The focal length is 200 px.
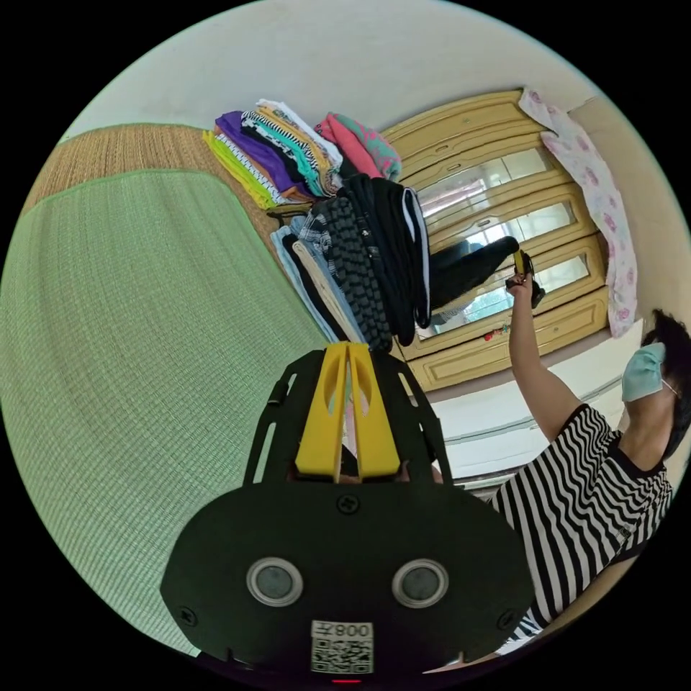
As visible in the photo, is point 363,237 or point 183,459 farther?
point 363,237

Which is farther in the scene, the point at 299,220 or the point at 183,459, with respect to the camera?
the point at 299,220

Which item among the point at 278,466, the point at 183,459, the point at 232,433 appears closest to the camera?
the point at 278,466

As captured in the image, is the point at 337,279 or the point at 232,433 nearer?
the point at 232,433

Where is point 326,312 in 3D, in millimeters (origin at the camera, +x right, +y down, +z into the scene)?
(-56, -95, 481)

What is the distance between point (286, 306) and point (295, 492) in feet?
1.395

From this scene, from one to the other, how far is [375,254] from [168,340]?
14.97 inches

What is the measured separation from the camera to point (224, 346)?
286 mm

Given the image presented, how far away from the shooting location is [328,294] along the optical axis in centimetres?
45.1

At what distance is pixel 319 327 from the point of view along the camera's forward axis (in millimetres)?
498

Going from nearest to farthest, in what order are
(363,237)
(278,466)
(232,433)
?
(278,466)
(232,433)
(363,237)

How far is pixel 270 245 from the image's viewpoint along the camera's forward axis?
43.0cm

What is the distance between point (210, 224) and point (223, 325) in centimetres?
22.7

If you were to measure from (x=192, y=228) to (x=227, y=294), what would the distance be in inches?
6.14

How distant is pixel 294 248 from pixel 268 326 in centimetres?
18.9

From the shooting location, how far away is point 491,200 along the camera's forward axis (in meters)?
0.711

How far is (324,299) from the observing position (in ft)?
1.520

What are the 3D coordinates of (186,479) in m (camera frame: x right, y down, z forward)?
(-0.202, 0.156, 0.170)

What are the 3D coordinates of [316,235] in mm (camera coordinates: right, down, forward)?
(-70, -244, 382)

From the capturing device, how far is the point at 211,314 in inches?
10.97

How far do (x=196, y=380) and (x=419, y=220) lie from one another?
1.490 ft

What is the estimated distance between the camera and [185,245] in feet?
0.831

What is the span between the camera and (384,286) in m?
0.399
